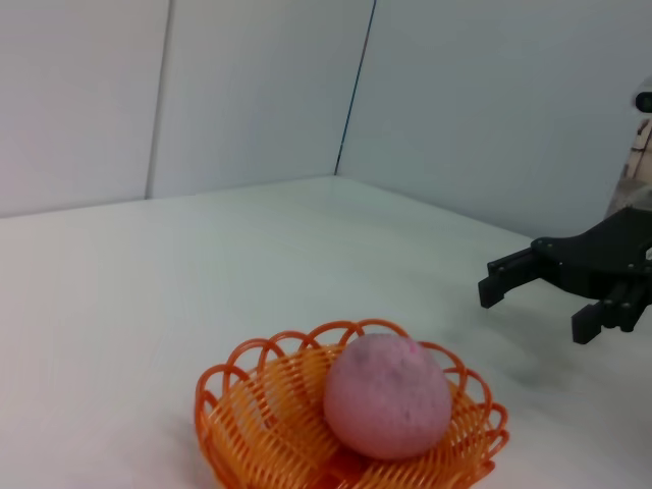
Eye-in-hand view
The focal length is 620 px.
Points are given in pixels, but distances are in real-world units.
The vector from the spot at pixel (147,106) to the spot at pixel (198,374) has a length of 33.6 cm.
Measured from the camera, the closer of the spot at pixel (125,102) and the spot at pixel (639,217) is the spot at pixel (639,217).
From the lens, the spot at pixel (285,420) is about 30.5 cm away.
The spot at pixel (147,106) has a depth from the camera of 59.9 cm.
